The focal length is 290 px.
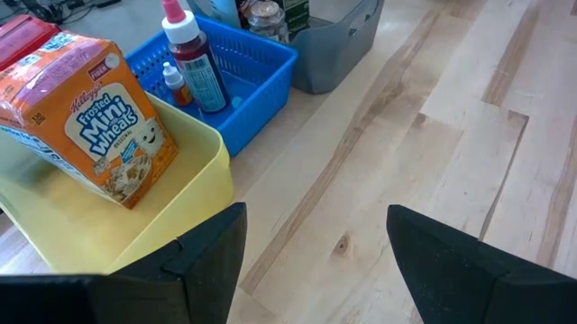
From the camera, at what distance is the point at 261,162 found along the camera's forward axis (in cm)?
27.1

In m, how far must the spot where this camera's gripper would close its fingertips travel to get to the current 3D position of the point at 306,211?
0.131

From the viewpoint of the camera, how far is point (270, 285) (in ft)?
0.692

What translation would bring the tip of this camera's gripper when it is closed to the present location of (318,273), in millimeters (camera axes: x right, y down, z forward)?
(10, 60, 103)

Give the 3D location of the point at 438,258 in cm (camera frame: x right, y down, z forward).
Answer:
(3.8, 2.4, 7.5)

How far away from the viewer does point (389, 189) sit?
24.3 cm

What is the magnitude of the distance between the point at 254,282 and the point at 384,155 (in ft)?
0.502

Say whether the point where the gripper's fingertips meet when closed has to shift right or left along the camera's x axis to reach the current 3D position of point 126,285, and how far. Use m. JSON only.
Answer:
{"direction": "left", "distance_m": 0.034}

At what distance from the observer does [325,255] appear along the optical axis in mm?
219

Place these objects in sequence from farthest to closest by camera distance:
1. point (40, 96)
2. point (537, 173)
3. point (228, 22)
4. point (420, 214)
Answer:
point (228, 22) → point (537, 173) → point (40, 96) → point (420, 214)

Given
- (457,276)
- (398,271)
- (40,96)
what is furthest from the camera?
(398,271)

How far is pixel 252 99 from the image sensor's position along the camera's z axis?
0.785ft

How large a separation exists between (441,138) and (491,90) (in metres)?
0.085

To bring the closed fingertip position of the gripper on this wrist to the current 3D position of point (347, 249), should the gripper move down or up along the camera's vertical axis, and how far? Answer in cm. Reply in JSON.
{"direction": "down", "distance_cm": 4.5}

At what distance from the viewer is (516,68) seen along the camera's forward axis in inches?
11.89

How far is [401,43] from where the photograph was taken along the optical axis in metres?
0.343

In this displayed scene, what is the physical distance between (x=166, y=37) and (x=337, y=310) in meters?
0.307

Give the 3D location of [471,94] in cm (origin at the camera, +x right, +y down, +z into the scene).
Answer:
(18.1, -7.0, 28.9)

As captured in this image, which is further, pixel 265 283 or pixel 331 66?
pixel 331 66

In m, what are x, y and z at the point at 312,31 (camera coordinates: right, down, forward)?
(0.018, -0.111, 0.243)

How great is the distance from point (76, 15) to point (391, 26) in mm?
2717

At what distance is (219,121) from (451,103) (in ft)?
0.764

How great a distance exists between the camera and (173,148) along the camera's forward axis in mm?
275

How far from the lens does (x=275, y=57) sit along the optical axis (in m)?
0.279

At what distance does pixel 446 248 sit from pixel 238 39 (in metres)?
0.283

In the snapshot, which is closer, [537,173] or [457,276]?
[457,276]

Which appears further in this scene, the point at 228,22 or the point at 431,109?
the point at 228,22
